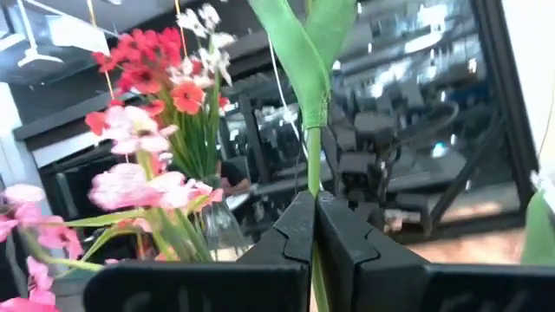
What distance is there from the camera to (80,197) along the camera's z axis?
3.79 metres

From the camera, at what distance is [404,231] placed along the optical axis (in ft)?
1.36

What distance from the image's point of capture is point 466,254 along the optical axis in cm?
54.3

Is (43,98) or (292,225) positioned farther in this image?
(43,98)

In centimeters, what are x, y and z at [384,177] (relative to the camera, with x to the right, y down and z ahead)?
(15.8, 2.8, 42.5)

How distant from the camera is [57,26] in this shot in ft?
9.43

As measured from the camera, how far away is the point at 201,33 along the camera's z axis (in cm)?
40.4

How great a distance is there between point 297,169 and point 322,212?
43.20 inches

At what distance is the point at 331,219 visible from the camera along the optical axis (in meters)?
0.08

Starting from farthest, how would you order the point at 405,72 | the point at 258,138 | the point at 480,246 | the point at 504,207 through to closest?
the point at 405,72 > the point at 258,138 > the point at 504,207 > the point at 480,246

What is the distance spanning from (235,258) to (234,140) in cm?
295.1

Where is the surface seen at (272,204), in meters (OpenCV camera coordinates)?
(-0.029, 0.183, 1.117)

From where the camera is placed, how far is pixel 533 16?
1.839 ft

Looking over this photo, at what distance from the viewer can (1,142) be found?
11.192ft

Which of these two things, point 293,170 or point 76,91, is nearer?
point 293,170

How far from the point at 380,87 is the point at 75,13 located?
3.27 metres

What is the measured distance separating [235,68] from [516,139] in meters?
2.91
